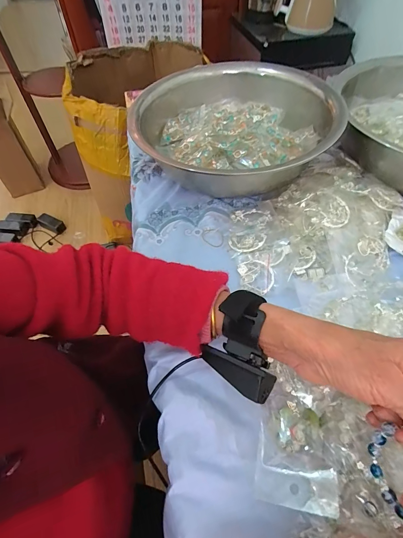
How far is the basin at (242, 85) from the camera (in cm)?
55.0
